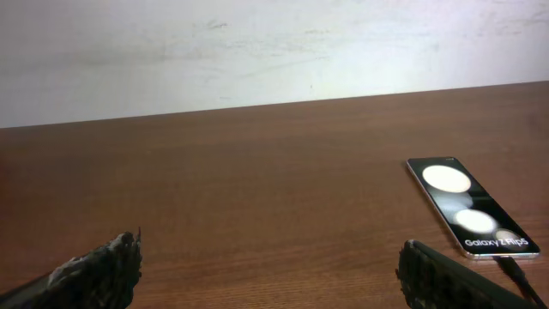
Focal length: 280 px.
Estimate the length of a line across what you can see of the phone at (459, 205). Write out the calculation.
Physical span ≈ 16.6 cm
Edge pixels: (416, 159), (505, 255)
Span in pixels = √((505 − 416)² + (255 − 159)²) = 131 px
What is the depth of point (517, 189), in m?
0.354
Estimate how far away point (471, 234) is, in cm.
29.4
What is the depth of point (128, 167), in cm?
45.3
